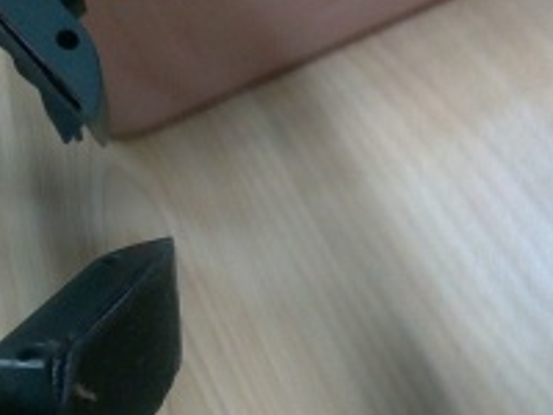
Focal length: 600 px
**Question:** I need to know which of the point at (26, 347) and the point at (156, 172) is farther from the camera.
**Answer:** Between the point at (26, 347) and the point at (156, 172), the greater distance from the camera belongs to the point at (156, 172).

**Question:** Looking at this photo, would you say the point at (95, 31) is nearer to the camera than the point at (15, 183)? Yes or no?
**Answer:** Yes

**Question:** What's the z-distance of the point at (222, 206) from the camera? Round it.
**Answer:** From where the picture was taken, the point at (222, 206) is about 9 inches away.

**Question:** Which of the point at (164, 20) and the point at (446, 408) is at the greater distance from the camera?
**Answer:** Comparing the point at (164, 20) with the point at (446, 408), the object at greater depth is the point at (164, 20).

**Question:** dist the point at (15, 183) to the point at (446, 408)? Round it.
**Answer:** The point at (15, 183) and the point at (446, 408) sit about 8 inches from each other.

